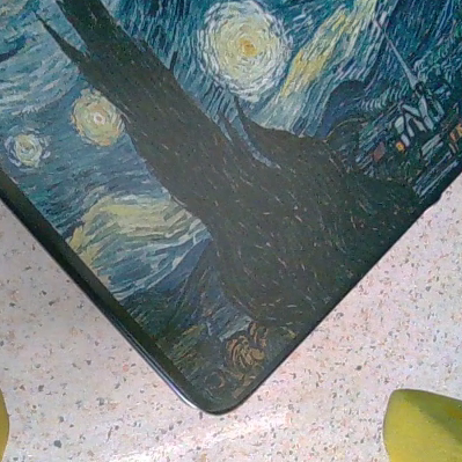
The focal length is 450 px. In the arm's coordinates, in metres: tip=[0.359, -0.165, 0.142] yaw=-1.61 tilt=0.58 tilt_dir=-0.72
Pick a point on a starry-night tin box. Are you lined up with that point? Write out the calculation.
Starry-night tin box: pixel (217, 141)
Spot straight below the gripper: (137, 356)
Error right in the image ≈ 0.024 m
Error up in the image ≈ 0.065 m
Image right, in the arm's axes = (cos(yaw), sin(yaw)) = (cos(-1.61), sin(-1.61)) = (-0.039, -0.999)
Image up, in the arm's axes = (-sin(yaw), cos(yaw)) = (0.999, -0.039)
Move = error right · image right + error up · image up = 0.024 · (-0.039, -0.999) + 0.065 · (0.999, -0.039) = (0.064, -0.027) m
New position = tip + move = (0.359, -0.165) + (0.064, -0.027) = (0.423, -0.192) m
Length of the move = √(0.064² + (-0.027)²) = 0.069 m
Lined up (within 0.02 m)? 0.069 ≥ 0.02, so no
